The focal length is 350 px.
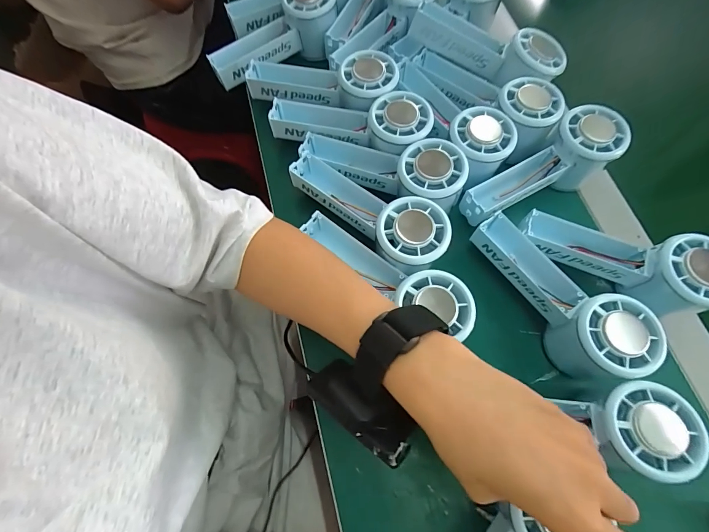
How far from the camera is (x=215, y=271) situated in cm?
25.5

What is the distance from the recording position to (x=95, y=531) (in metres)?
0.163

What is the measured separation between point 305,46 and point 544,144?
277 mm

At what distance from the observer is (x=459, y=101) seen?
0.353m

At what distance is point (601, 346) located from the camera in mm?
240

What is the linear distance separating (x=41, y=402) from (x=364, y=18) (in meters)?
0.434

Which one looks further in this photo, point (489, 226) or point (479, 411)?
point (489, 226)

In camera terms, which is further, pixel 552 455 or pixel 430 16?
pixel 430 16

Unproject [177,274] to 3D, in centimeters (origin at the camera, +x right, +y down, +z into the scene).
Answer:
(-11.8, 0.6, 23.2)

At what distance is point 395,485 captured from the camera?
258 mm

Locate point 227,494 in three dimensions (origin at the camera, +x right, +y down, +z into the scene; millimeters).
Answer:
(-130, 233, 353)

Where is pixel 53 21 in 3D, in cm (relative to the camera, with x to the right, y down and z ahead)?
(-43.7, -35.6, 50.3)

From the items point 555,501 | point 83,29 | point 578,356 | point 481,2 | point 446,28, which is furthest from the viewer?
point 83,29

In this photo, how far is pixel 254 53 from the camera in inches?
14.23

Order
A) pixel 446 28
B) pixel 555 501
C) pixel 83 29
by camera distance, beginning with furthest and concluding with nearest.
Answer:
1. pixel 83 29
2. pixel 446 28
3. pixel 555 501

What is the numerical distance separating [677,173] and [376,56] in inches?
33.47

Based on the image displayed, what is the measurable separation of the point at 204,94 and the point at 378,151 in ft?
1.449

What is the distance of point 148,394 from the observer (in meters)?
0.191

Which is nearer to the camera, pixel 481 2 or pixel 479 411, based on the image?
pixel 479 411

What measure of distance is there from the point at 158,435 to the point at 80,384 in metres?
0.052

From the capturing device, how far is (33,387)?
0.502ft

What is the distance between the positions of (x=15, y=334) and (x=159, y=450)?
9.5cm

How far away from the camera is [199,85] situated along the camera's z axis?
585 millimetres
